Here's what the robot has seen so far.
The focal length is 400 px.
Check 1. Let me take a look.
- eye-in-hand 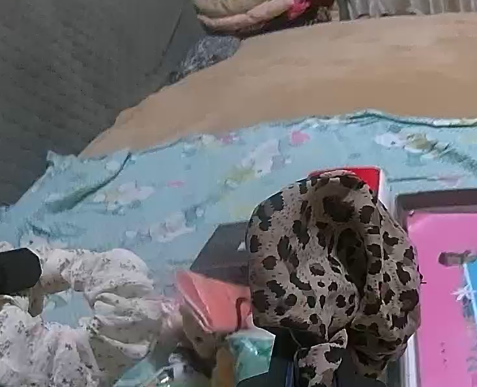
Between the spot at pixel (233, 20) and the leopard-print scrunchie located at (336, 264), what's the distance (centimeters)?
Looks like 197.0 cm.
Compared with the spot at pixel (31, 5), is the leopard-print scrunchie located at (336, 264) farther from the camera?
Nope.
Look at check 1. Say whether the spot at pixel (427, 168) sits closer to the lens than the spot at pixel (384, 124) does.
Yep.
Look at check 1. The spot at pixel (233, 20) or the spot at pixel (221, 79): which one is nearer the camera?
The spot at pixel (221, 79) is closer.
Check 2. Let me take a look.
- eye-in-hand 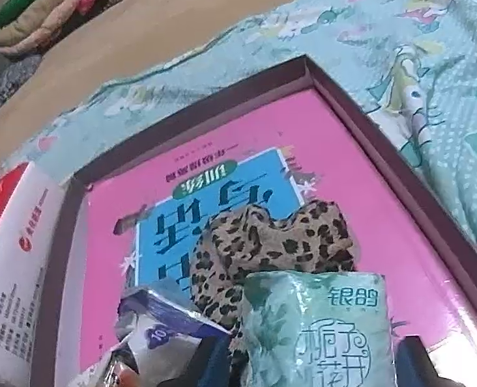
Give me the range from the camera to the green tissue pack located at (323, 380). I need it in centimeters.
10.9 cm from the camera.
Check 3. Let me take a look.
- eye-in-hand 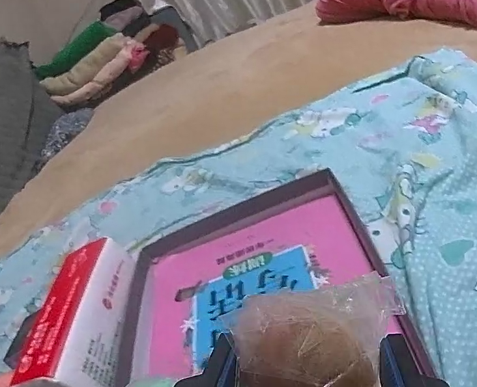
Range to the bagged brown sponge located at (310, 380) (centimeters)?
Roughly 9.7 cm from the viewpoint.
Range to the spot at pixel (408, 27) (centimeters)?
Maybe 80.7 cm.
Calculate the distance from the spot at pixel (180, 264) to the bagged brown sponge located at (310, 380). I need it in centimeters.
roughly 33.8 cm
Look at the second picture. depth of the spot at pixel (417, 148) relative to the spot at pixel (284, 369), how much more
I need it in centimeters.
9.9 cm, approximately.
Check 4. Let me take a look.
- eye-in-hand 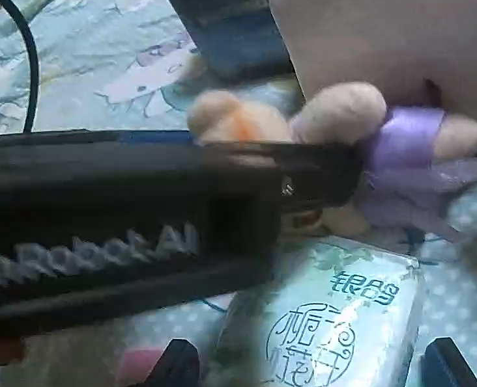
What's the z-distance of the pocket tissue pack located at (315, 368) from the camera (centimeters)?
Roughly 9.5 cm from the viewpoint.
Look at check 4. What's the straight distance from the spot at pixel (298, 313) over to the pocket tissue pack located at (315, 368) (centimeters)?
Approximately 1.7 cm.
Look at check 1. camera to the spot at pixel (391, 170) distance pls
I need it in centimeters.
The depth is 48.7 cm.
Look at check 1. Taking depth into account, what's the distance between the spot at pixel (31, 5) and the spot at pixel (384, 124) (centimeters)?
That's roughly 97.9 cm.
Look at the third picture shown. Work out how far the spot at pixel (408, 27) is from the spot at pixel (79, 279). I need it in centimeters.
approx 83.5 cm
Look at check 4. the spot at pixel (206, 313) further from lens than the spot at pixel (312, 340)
Yep.
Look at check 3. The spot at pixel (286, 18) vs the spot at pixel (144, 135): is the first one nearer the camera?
Nope.
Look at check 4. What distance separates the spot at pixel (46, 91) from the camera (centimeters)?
Roughly 32.6 cm.
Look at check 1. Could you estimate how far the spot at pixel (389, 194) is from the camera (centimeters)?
It's roughly 33.1 cm from the lens.
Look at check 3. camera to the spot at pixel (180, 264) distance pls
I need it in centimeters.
Roughly 42.4 cm from the viewpoint.
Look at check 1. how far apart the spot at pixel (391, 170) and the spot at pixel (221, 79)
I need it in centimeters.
~78.1 cm
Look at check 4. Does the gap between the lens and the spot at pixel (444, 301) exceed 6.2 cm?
Yep.
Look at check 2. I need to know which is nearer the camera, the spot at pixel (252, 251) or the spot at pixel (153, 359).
The spot at pixel (153, 359), by the look of it.
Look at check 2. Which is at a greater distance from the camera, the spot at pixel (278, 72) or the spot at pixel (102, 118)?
The spot at pixel (102, 118).
